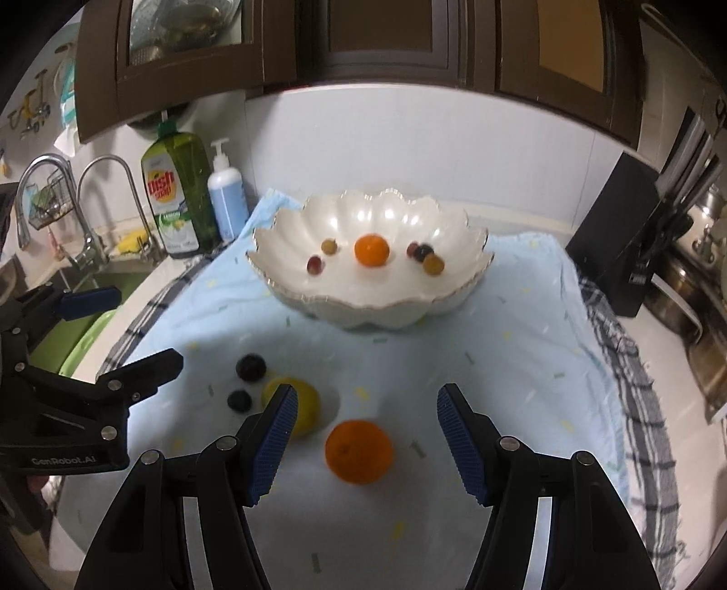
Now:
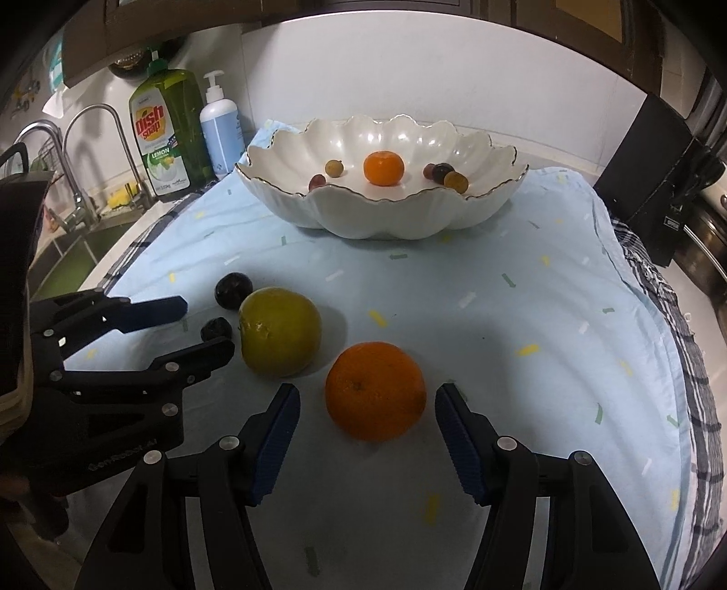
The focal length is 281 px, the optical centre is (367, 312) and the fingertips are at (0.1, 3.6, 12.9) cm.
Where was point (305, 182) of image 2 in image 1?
[304, 262]
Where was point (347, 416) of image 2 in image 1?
[339, 468]
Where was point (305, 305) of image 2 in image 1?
[308, 388]
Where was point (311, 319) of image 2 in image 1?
[313, 399]
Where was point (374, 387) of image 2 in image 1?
[358, 451]
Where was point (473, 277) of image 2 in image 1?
[441, 357]
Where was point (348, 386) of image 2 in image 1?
[340, 450]
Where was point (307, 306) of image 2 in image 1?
[309, 389]
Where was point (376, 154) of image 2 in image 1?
[365, 238]
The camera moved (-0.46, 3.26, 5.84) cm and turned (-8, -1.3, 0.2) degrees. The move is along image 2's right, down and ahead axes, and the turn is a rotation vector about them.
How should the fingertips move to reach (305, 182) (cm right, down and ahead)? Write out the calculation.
Match in image 1: (304, 262)
Lens distortion: too large to triangulate
Estimated depth ≈ 29.4 cm
Right of the camera ≈ -7.2 cm
Down from the camera ≈ -15.0 cm
From the fingertips = (right, down, depth) - fingertips = (-7.2, -15.0, 29.4) - (0.1, 3.6, 12.9) = (-7.3, -18.6, 16.5) cm
Between the fingers? no
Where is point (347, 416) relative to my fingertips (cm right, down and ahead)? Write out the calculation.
Match in image 1: (339, 468)
Lens distortion: too large to triangulate
Estimated depth ≈ 11.2 cm
Right of the camera ≈ -0.8 cm
Down from the camera ≈ 4.4 cm
From the fingertips = (right, down, depth) - fingertips = (-0.8, 4.4, 11.2) - (0.1, 3.6, 12.9) = (-0.9, 0.8, -1.7) cm
Between the fingers? yes
